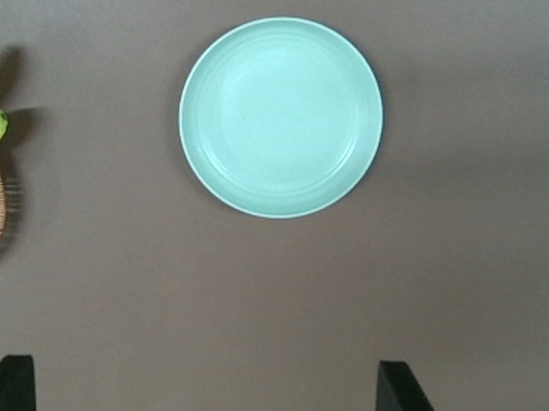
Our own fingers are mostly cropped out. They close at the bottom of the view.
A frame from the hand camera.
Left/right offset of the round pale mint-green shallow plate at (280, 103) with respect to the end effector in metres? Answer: right: 0.046
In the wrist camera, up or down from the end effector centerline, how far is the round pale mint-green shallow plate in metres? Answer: up: 0.095
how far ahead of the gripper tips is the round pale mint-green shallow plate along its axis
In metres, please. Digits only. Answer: 0.431
